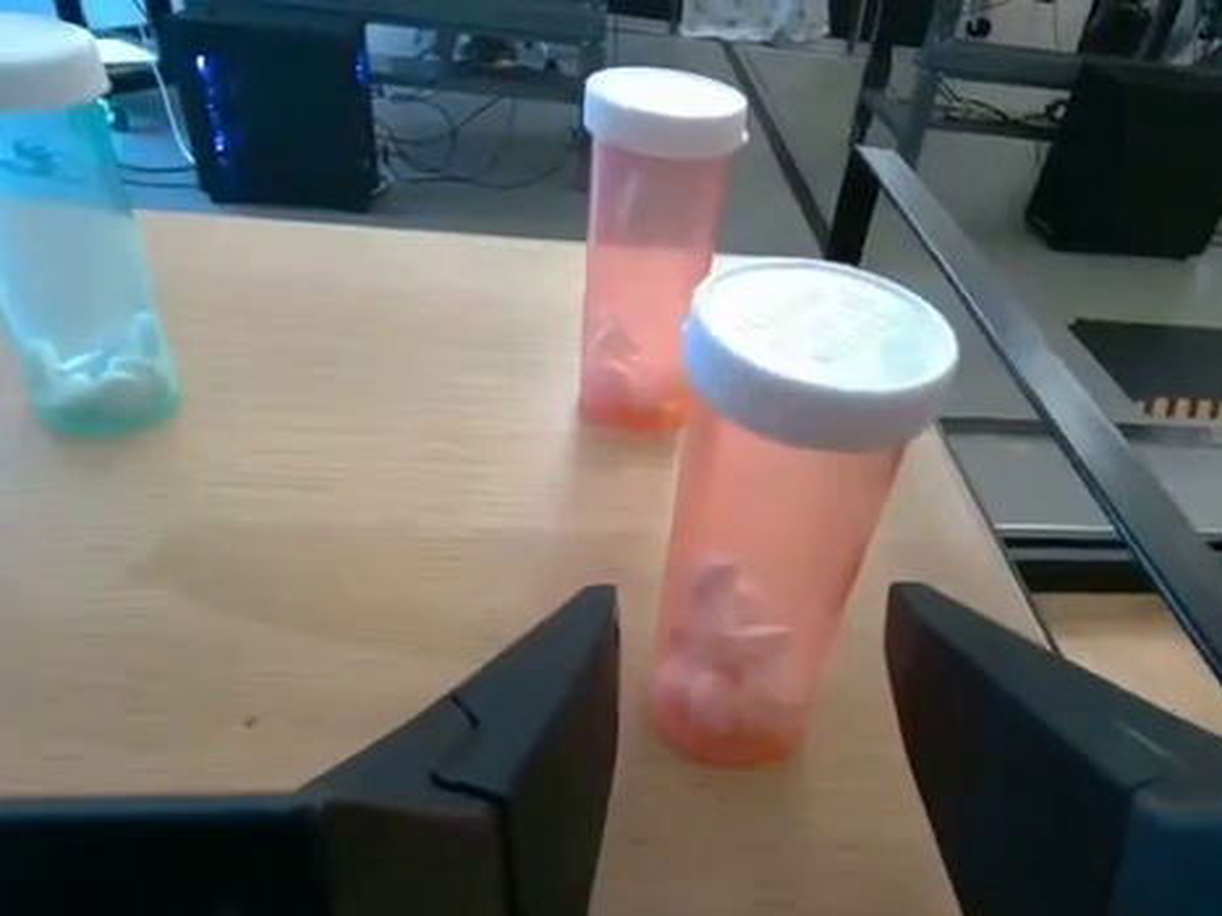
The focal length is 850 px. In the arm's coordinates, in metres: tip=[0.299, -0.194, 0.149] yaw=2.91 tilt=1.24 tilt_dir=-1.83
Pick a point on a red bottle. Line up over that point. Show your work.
Red bottle: at (781, 511)
Where the gripper would land: (767, 616)
Error right in the image ≈ -0.003 m
Error up in the image ≈ -0.009 m (measured parallel to the ground, though from here the point appears above the landing spot)
Image right, in the arm's axes = (cos(yaw), sin(yaw)) = (cos(2.91), sin(2.91)) = (-0.973, 0.230)
Image up, in the arm's axes = (-sin(yaw), cos(yaw)) = (-0.230, -0.973)
Move = error right · image right + error up · image up = -0.003 · (-0.973, 0.230) + (-0.009) · (-0.230, -0.973) = (0.005, 0.008) m
Goal = tip + move = (0.299, -0.194) + (0.005, 0.008) = (0.304, -0.186) m
Distance to move = √(0.005² + 0.008²) = 0.009 m
Lined up before moving (within 0.02 m)? 0.009 < 0.02, so yes
